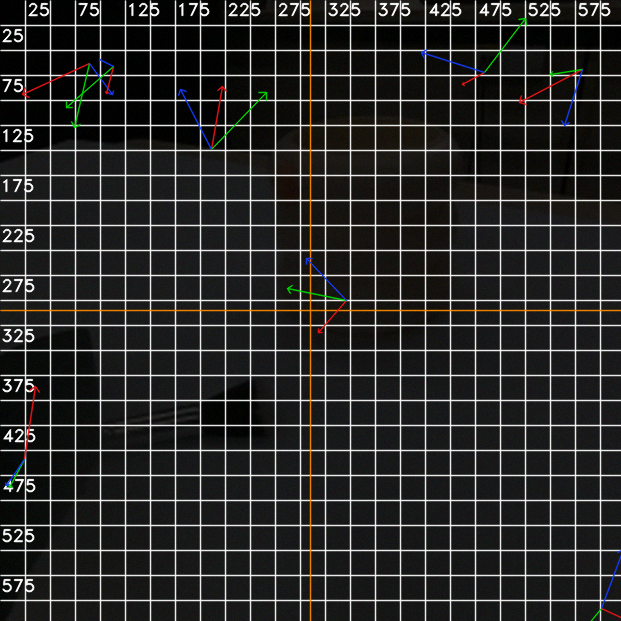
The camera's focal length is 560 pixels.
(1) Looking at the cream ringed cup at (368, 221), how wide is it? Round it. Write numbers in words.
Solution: nine centimetres
